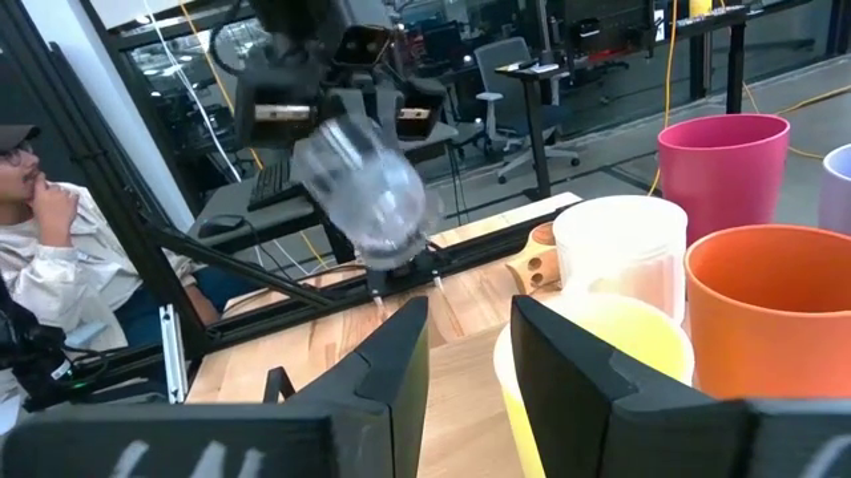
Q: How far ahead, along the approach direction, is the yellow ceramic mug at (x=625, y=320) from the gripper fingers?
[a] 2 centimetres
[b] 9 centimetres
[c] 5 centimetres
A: b
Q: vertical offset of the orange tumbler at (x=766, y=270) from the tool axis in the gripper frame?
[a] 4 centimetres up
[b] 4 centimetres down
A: b
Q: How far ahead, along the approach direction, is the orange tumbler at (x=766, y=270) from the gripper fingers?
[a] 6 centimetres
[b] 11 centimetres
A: b
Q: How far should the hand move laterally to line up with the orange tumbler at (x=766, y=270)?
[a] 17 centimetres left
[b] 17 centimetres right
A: b
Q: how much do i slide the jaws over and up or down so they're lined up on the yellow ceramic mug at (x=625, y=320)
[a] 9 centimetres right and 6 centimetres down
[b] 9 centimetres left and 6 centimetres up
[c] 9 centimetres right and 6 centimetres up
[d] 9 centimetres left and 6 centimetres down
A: a
